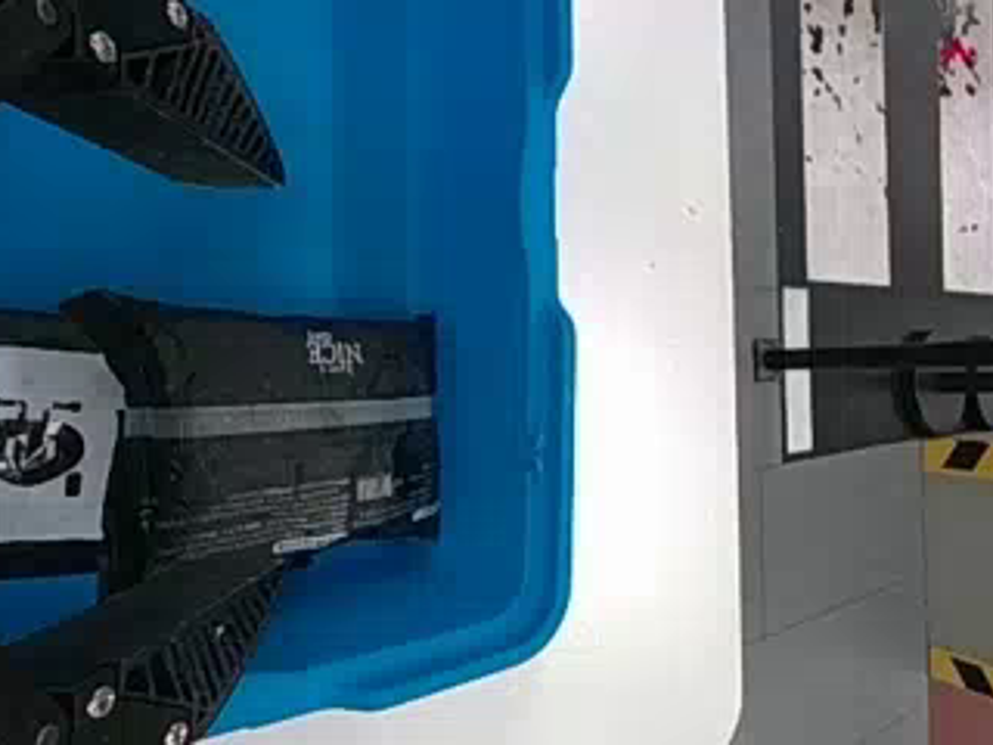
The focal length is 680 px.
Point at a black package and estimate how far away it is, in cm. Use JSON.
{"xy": [277, 457], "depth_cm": 19.7}
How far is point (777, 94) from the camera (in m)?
1.662
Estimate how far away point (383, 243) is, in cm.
27.3
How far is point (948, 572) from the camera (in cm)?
202.7
